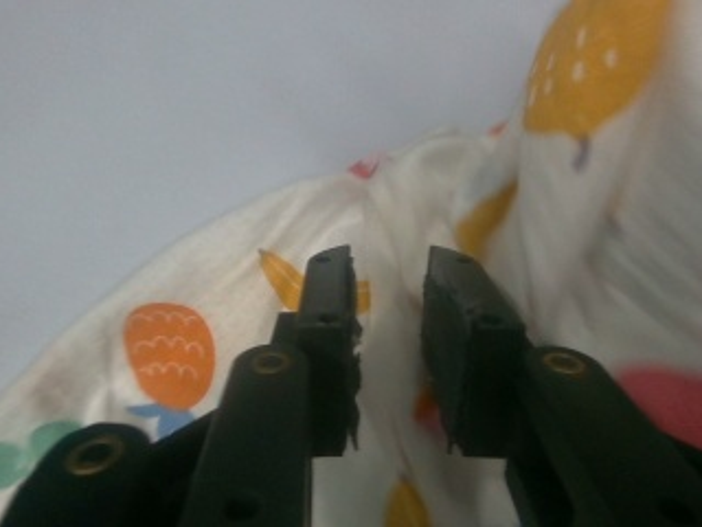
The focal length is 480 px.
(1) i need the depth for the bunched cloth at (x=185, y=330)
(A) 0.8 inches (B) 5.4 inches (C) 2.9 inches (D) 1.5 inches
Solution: B
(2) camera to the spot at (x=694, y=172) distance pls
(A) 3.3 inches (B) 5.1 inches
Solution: B
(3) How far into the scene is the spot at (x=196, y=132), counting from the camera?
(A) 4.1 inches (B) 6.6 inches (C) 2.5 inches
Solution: B
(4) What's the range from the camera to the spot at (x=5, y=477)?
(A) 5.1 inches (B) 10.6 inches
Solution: A
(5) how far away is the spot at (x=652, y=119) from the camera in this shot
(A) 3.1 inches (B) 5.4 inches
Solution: B
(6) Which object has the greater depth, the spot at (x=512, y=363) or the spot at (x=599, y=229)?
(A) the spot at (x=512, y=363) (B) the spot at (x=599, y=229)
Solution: B
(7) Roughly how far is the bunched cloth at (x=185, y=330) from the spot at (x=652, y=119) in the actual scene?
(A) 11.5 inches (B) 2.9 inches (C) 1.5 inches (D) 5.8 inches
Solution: D
